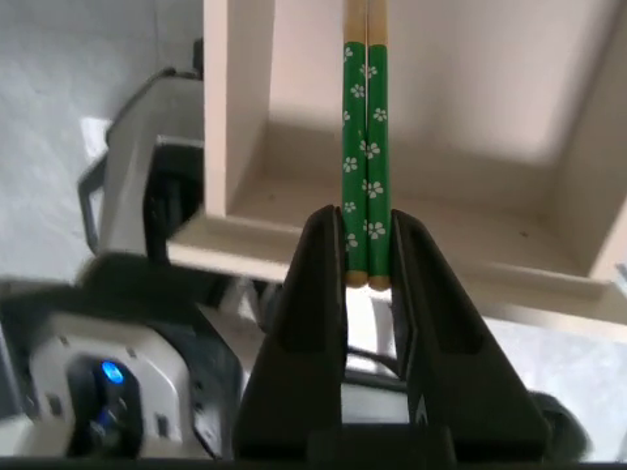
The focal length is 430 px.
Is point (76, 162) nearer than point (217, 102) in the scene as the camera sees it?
No

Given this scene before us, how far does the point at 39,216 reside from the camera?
1.09 meters

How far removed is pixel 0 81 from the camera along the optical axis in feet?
2.90

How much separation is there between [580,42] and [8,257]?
4.541ft

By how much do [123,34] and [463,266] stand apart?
73.2cm

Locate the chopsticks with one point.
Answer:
(361,132)

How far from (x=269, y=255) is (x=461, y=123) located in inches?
9.43

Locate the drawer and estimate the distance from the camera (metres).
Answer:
(490,118), 0.420 metres

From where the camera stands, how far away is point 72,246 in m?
1.13

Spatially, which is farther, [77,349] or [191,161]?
[191,161]

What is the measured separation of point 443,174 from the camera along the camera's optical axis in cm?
45.8

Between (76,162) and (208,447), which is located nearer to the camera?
(208,447)

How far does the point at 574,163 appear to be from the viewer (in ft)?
1.31

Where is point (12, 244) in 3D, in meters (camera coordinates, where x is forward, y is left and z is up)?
(1.175, 0.802, -0.026)

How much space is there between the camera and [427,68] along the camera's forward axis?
15.96 inches

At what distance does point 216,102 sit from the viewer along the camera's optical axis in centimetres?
32.2

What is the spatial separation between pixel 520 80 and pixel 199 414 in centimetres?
42.8

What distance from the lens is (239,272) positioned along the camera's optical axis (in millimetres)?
358

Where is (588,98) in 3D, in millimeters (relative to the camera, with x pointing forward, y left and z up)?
(384, -256, 127)
